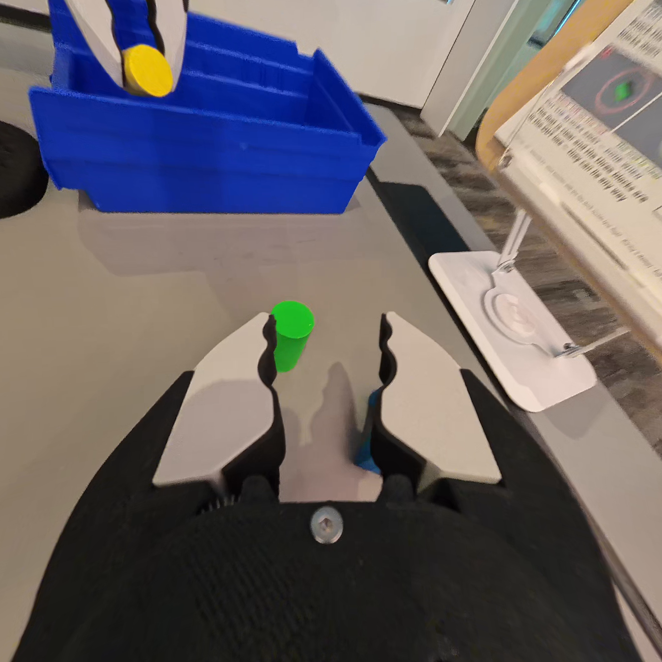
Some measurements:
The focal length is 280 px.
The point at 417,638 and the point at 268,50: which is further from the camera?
the point at 268,50
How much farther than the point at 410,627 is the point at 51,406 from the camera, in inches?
5.4 inches
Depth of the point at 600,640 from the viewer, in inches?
1.6 inches
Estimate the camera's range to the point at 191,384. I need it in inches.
3.4 inches
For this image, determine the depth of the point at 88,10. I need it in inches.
7.5 inches
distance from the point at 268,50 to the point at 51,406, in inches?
17.7 inches
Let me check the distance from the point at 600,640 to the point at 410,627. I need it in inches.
1.1 inches
